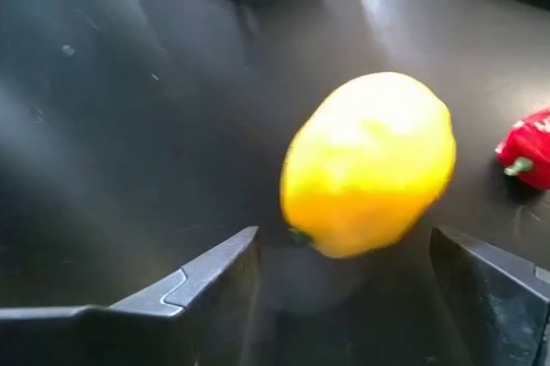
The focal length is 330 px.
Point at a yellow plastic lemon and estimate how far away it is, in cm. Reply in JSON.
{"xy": [370, 158], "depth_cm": 9.1}
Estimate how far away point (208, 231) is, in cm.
13.2
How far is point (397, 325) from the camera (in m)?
0.111
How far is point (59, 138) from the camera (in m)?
0.162
